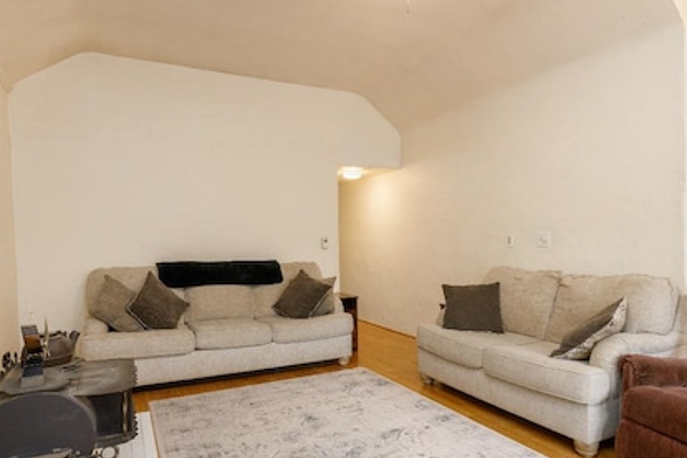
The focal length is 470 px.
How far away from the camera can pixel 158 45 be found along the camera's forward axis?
432cm

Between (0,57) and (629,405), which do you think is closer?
(629,405)

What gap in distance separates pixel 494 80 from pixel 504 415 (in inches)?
116

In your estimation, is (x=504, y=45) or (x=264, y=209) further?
(x=264, y=209)

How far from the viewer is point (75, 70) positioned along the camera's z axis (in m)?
4.48

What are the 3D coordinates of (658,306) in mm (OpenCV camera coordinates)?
(2003, 499, 2895)

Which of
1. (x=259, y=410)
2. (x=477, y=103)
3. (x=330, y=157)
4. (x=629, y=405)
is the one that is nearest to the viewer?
(x=629, y=405)

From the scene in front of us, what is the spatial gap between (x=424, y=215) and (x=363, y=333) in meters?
1.73

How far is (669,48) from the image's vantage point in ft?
9.98

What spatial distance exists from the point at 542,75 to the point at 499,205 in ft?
3.95

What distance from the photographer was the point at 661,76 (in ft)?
10.1

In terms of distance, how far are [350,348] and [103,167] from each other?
2934mm

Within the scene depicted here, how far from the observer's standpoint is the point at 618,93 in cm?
337

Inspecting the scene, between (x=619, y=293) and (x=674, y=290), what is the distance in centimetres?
32

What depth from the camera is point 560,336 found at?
3387mm

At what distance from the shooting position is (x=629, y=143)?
10.9 ft

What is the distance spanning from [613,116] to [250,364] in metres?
3.52

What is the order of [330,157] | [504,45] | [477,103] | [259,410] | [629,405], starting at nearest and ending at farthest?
[629,405] → [259,410] → [504,45] → [477,103] → [330,157]

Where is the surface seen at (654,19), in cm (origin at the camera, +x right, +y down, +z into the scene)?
(204, -137, 305)

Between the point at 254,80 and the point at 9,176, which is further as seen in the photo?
the point at 254,80

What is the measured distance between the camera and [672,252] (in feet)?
10.0

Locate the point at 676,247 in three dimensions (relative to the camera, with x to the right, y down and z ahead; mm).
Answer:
(2210, 125, 3030)

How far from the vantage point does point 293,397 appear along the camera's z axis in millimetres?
3554
